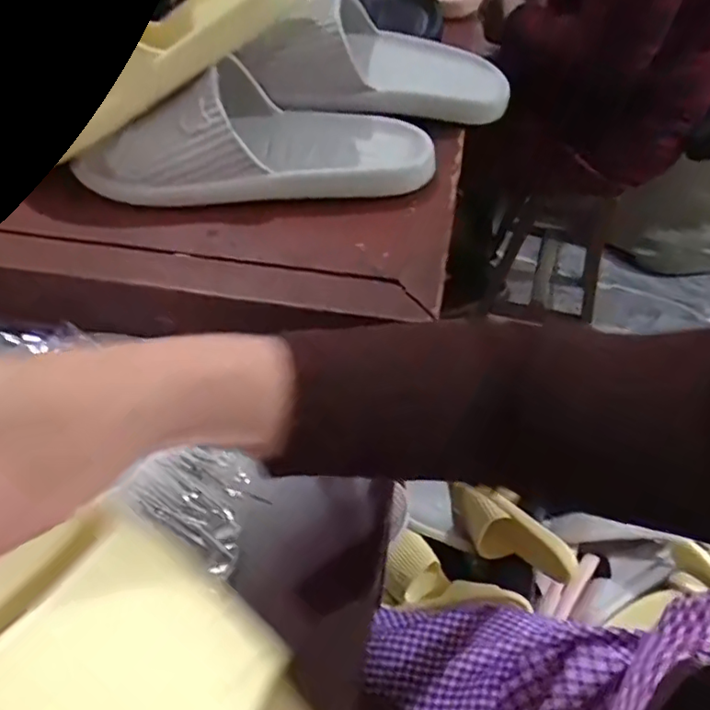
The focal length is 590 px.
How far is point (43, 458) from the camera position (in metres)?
0.185

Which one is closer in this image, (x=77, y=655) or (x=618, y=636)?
(x=77, y=655)

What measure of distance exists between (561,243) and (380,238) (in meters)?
1.230

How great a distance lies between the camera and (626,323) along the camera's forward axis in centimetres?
155.9

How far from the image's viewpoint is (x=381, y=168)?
1.448 ft

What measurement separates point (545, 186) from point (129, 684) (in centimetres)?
138.6

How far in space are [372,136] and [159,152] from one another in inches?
6.35

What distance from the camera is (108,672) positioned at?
0.612 feet

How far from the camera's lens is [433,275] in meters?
0.395

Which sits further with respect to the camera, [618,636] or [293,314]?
[618,636]

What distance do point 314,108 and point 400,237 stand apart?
6.03 inches

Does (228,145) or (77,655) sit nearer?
(77,655)

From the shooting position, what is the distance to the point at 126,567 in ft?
0.647

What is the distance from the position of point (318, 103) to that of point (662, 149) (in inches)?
30.52

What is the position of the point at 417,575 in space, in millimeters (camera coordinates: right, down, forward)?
(111, 388, 1038)

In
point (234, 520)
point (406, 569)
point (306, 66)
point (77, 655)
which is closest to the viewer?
point (77, 655)

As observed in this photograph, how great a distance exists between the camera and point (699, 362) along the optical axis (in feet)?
0.802

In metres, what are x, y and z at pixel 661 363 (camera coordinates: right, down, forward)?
(0.133, 0.004, 0.255)

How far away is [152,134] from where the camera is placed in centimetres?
41.8

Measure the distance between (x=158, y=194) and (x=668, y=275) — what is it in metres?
1.590

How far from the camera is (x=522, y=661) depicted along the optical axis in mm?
446

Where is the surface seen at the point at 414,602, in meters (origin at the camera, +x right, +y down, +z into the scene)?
(0.104, 0.434, 1.031)

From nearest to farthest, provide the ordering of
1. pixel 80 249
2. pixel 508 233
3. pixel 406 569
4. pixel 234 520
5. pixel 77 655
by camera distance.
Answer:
1. pixel 77 655
2. pixel 234 520
3. pixel 80 249
4. pixel 406 569
5. pixel 508 233
